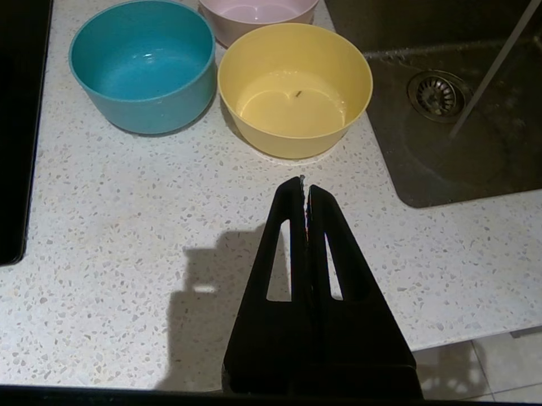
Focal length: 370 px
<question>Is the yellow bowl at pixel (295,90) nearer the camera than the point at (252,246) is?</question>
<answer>No</answer>
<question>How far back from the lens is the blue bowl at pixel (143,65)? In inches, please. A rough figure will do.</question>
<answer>Roughly 13in from the viewpoint.</answer>
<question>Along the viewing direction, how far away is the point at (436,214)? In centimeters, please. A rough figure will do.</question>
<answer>It's about 30cm away.</answer>
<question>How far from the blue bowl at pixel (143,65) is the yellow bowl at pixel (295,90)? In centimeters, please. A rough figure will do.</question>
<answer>Straight line: 14cm.</answer>
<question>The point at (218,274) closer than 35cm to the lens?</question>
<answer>Yes</answer>
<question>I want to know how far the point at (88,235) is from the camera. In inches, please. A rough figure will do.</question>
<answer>About 11in from the camera.</answer>
